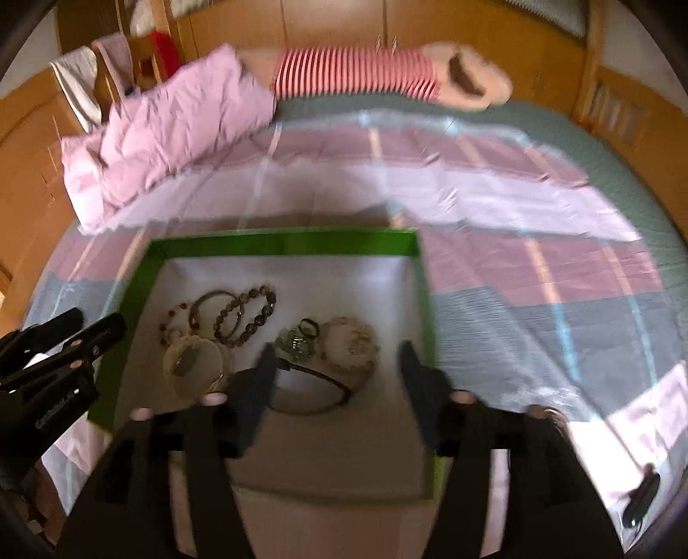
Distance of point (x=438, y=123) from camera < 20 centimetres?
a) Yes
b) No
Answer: b
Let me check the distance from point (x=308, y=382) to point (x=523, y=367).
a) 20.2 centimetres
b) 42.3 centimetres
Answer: a
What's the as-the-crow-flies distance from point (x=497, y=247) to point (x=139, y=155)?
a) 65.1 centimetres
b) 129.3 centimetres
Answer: a
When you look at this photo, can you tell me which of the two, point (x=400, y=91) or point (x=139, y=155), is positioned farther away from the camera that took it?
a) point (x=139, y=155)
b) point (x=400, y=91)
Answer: b
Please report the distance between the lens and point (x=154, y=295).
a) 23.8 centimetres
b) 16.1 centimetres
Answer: a
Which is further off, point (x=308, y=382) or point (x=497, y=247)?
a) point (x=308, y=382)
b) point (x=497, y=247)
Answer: b
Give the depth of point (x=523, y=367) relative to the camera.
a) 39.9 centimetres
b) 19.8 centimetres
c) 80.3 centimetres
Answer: b
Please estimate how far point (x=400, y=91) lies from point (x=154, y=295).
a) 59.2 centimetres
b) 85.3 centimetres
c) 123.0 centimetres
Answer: b
